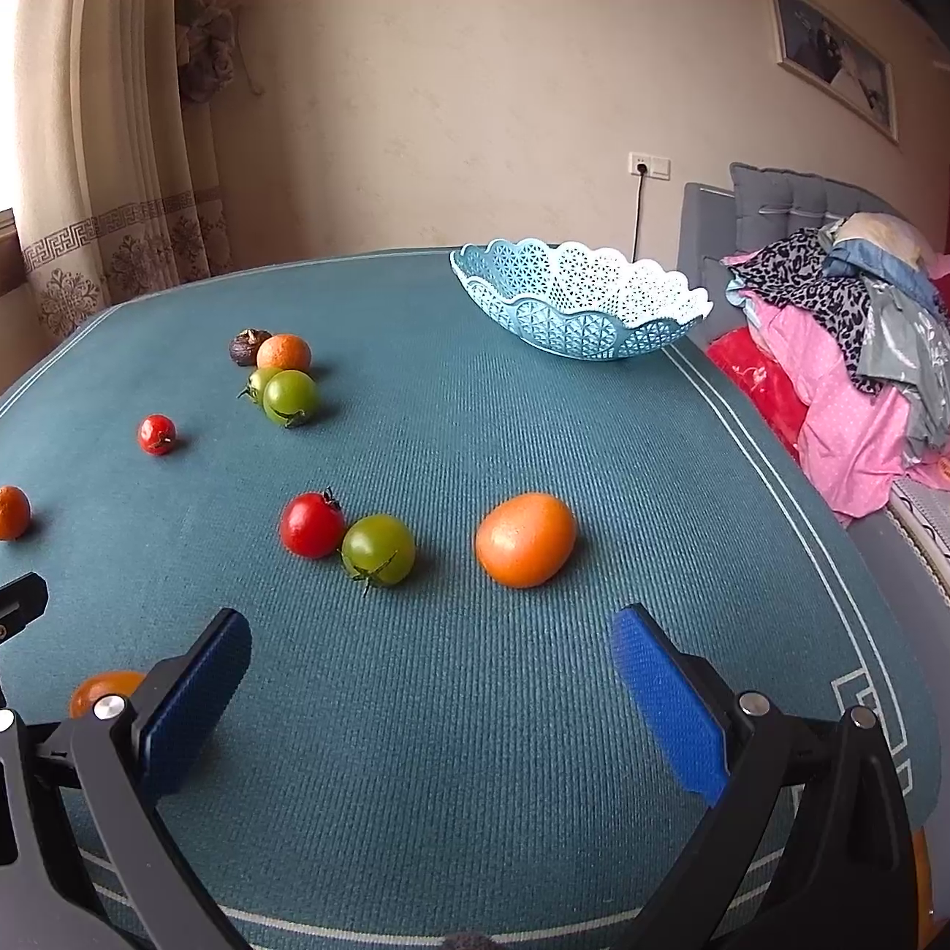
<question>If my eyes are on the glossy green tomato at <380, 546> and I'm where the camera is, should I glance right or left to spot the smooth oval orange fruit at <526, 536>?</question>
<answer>Right.</answer>
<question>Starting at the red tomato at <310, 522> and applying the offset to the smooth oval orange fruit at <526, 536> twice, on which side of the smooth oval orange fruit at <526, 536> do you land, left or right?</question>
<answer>Right.</answer>
